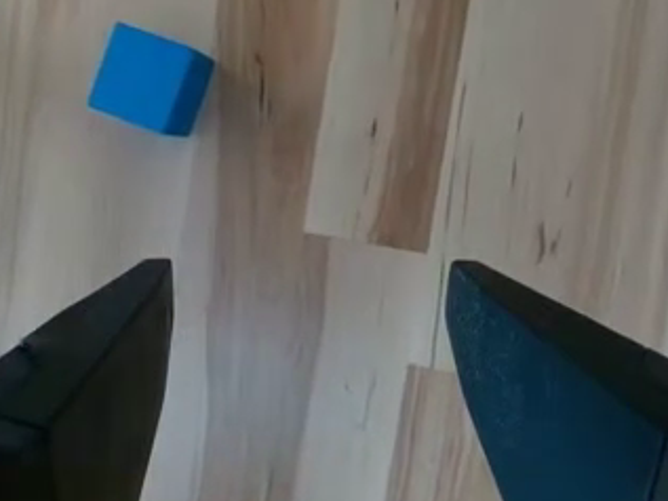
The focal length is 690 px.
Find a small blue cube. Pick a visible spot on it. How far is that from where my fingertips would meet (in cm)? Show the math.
Where the fingertips would meet: at (323, 295), depth ≈ 11.0 cm
Small blue cube: at (154, 74), depth ≈ 22.5 cm
Forward = object depth - fingertip depth = 22.5 - 11.0 = 11.5 cm
Right of the fingertips ≈ -4.5 cm
Down from the fingertips ≈ -5.3 cm
Straight-line distance = sqrt(forward^2 + right^2 + down^2) = sqrt(11.5^2 + (-4.5)^2 + (-5.3)^2) = 13.4 cm
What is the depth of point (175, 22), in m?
0.25
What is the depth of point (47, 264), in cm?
26.4
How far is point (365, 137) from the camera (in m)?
0.24
